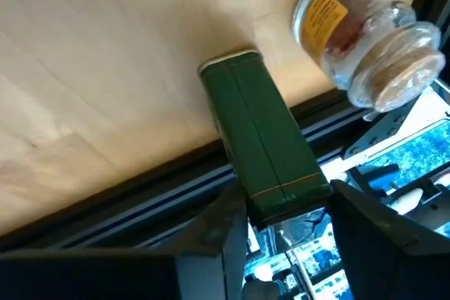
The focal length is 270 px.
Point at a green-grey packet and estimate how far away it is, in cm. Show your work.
Position in the image: (264, 137)
Edge pixels: (225, 148), (297, 122)
Apparent size = sqrt((297 - 225)**2 + (148 - 122)**2) = 77 px
Actual size ~ 3.0 cm
Distance = focal length * actual size / apparent size = 270 * 3.0 / 77 = 10.5 cm
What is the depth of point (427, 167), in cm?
276.9
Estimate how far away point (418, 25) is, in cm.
10.1
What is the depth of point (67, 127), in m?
0.122
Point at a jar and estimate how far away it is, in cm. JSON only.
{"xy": [372, 45], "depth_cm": 10.5}
